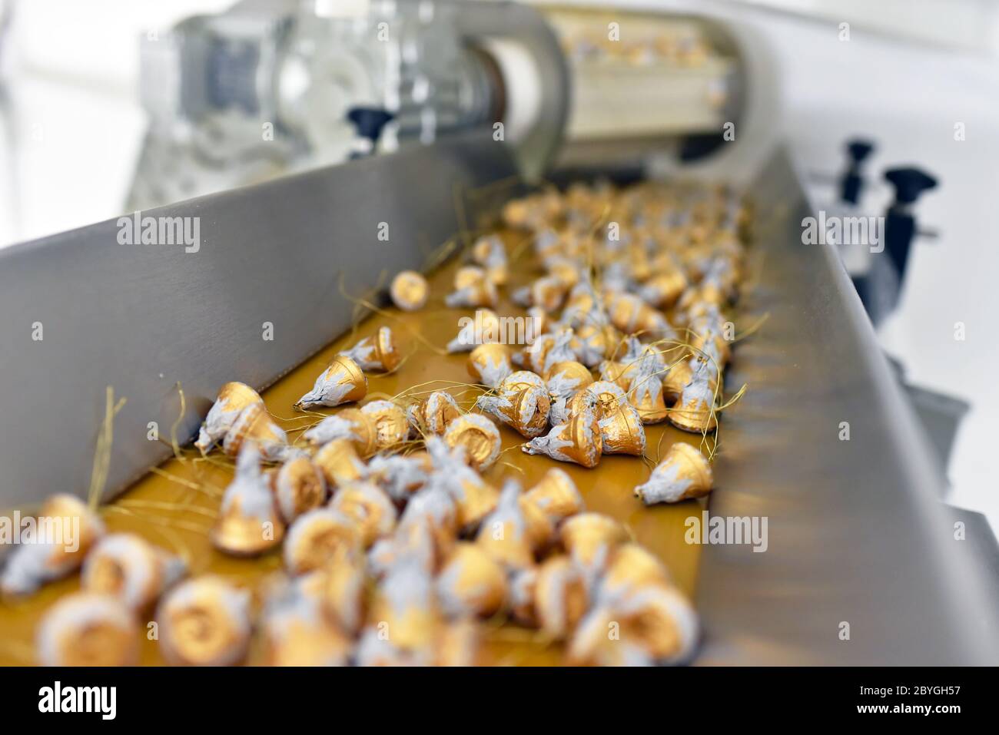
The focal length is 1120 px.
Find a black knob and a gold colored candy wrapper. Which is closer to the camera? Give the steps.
Black knob: pixel (854, 170), depth ≈ 102.7 cm
Gold colored candy wrapper: pixel (248, 511), depth ≈ 33.2 cm
Comparison: 33.2 < 102.7
Closer: gold colored candy wrapper
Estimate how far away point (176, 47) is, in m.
0.80
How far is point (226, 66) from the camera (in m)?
0.81
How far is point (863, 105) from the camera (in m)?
1.27
